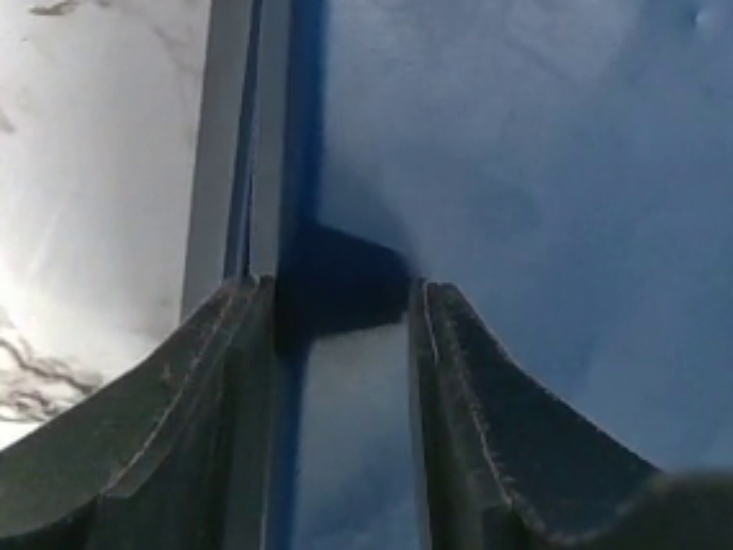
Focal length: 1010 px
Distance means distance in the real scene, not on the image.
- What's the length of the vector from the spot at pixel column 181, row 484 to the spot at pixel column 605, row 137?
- about 9.7 cm
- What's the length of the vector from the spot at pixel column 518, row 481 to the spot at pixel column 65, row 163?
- about 16.7 cm
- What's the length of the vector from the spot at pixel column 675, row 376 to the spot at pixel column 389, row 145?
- about 7.4 cm
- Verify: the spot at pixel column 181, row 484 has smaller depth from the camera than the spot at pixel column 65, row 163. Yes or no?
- yes
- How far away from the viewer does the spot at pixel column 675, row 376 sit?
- about 18.2 cm
